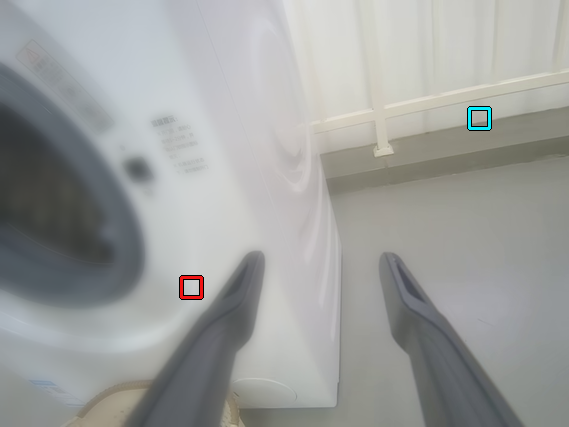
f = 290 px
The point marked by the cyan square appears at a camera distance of 98.9 centimeters.
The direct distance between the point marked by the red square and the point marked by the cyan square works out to 112.6 centimeters.
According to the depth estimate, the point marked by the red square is 33.1 centimeters from the camera.
